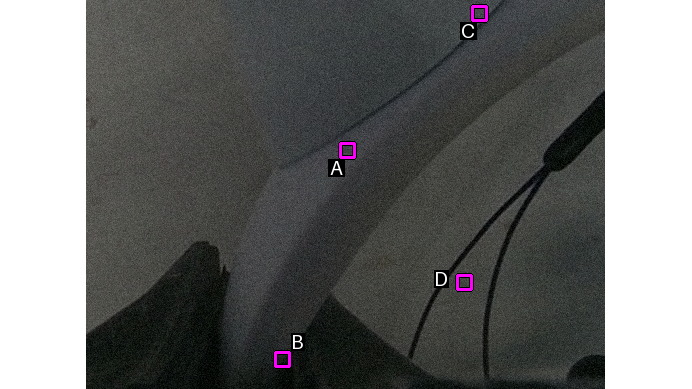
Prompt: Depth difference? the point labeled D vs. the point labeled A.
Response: 0.129 m

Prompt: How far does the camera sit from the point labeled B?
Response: 0.087 m

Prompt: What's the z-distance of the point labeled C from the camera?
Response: 0.075 m

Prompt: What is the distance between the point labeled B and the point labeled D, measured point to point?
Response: 0.131 m

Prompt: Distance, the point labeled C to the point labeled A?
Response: 0.022 m

